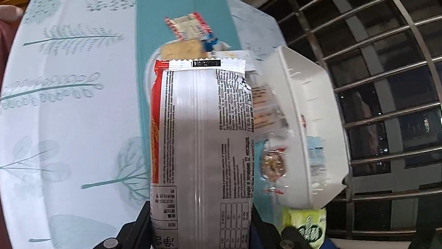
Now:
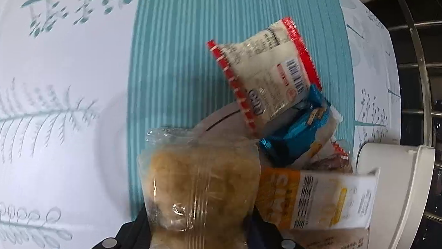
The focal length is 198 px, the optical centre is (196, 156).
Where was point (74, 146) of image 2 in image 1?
[113, 48]
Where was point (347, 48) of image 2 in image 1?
[232, 24]
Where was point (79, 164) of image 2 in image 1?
[114, 54]
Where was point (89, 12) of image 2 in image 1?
[116, 7]
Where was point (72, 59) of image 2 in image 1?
[112, 21]
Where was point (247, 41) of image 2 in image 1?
[178, 18]
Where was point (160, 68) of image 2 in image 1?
[147, 27]
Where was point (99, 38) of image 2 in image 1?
[122, 16]
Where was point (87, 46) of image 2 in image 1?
[118, 18]
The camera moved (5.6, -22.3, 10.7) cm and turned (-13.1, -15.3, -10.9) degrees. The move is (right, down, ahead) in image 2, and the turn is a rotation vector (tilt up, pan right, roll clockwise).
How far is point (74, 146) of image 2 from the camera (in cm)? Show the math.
In image 1: (113, 48)
Lens distortion: too large to triangulate
Depth by eye ≈ 11.2 cm
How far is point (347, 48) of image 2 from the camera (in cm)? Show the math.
In image 1: (232, 24)
Lens distortion: too large to triangulate
Depth by eye ≈ 15.7 cm
